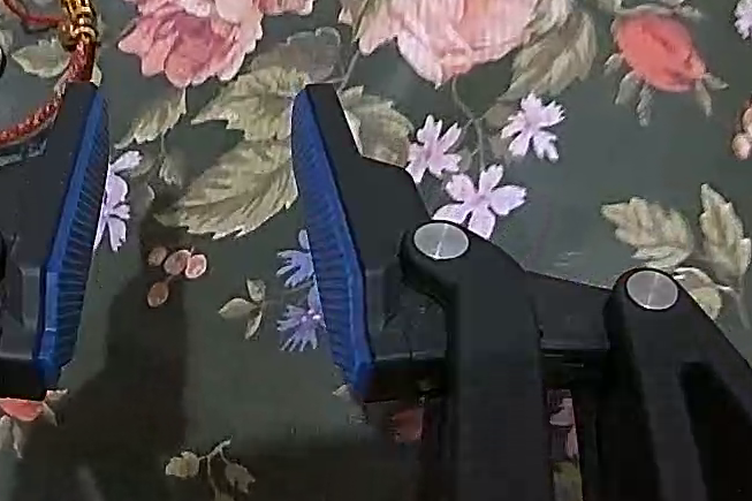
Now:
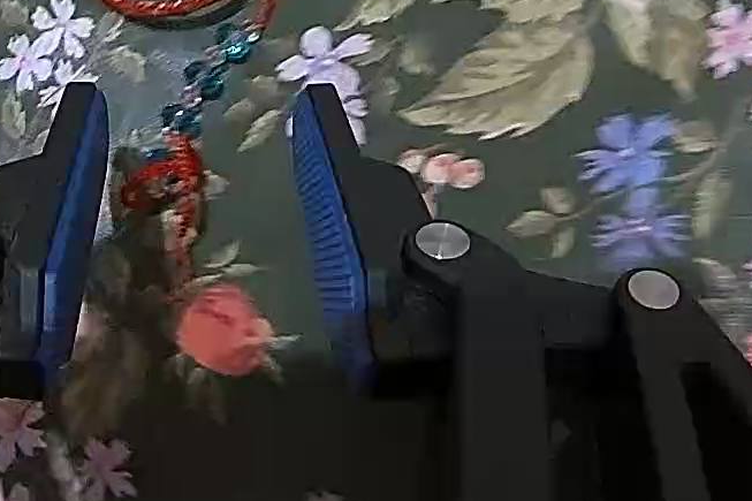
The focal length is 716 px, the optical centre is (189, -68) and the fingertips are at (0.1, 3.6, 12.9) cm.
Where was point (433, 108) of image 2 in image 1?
[179, 213]
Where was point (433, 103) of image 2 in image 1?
[179, 208]
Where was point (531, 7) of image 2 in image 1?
[264, 127]
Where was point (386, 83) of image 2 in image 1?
[146, 192]
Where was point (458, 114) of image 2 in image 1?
[196, 218]
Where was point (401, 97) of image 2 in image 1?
[156, 203]
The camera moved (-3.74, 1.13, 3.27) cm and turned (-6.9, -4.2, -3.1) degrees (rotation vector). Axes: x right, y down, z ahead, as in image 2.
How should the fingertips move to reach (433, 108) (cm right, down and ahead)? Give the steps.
In image 1: (179, 213)
Lens distortion: too large to triangulate
Estimated depth ≈ 11.9 cm
Right of the camera ≈ 4.3 cm
Down from the camera ≈ 3.1 cm
Offset = (right, down, depth) - fingertips = (4.3, 3.1, 11.9) - (0.1, 3.6, 12.9) = (4.2, -0.5, -1.0) cm
Between the fingers? maybe
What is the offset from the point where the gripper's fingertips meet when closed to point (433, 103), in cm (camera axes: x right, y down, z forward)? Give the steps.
In image 1: (179, 208)
Lens distortion: too large to triangulate
Estimated depth ≈ 12.0 cm
Right of the camera ≈ 4.4 cm
Down from the camera ≈ 3.1 cm
Offset = (right, down, depth) - fingertips = (4.4, 3.1, 12.0) - (0.1, 3.6, 12.9) = (4.3, -0.5, -0.9) cm
Between the fingers? maybe
